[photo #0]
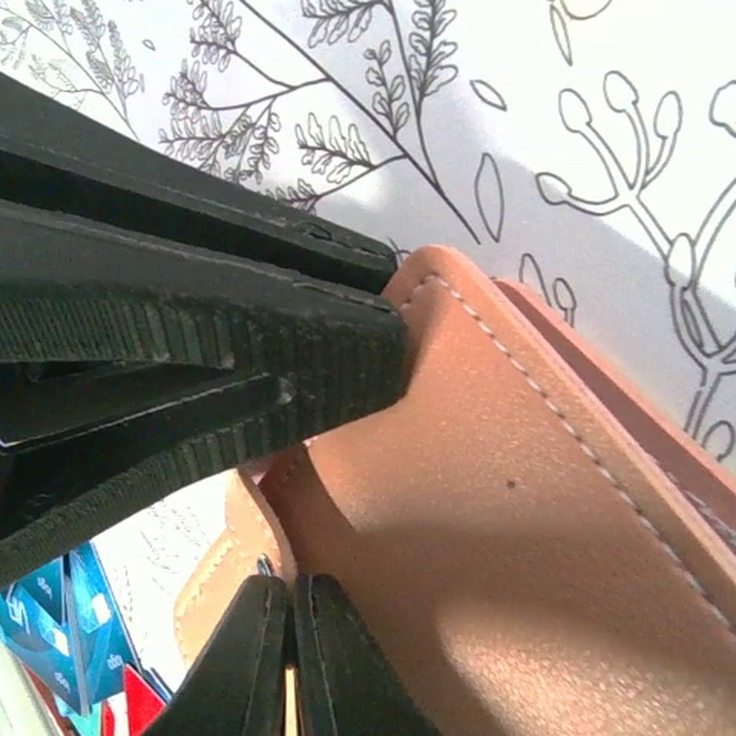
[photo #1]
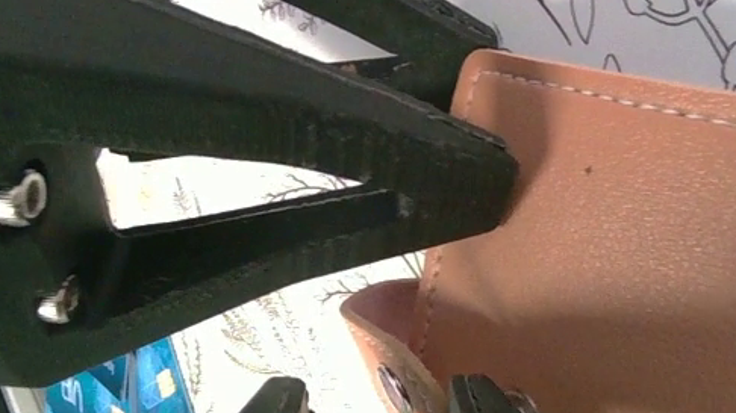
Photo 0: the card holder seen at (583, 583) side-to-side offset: 3.0 cm right.
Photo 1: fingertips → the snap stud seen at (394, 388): 1.3 cm.
